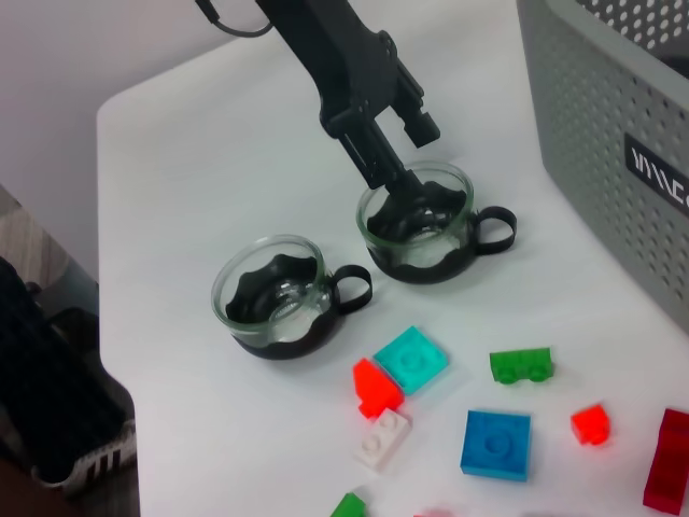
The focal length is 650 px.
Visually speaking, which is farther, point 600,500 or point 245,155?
point 245,155

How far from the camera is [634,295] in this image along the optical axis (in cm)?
36.9

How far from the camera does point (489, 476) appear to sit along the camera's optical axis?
0.329 metres

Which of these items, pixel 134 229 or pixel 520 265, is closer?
pixel 520 265

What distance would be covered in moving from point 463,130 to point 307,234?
14.6 cm

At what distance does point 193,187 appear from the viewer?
0.580 meters

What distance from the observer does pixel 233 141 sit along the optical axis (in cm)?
60.7

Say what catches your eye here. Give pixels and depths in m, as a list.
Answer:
- grey-green storage bin (614, 108): 0.304 m

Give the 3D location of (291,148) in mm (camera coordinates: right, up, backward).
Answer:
(-52, 100, -571)

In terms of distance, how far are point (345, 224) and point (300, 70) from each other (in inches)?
9.24

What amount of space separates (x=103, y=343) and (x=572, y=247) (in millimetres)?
340

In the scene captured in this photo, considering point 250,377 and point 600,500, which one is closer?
point 600,500

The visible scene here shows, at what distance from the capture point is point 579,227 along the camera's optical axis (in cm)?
41.2

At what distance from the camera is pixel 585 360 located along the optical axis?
13.94 inches

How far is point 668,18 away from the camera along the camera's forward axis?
452 mm

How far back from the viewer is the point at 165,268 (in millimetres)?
521

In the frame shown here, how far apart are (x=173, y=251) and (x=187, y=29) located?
1.064ft

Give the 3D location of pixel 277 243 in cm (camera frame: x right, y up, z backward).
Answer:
(-4.9, 1.2, -43.2)
